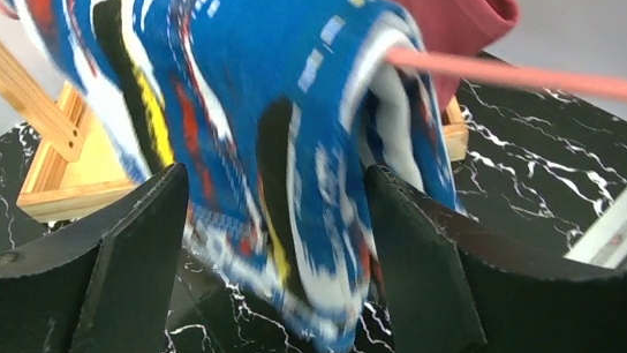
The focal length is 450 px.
In which lateral direction, left or right, does the blue trousers located at (204, 59) sit relative to the gripper? Tell me briefly. The answer is left.
Quick check: fingertips to the blue trousers located at (204, 59), along the approach axis, how far? Tell me briefly. Close to 17 millimetres.
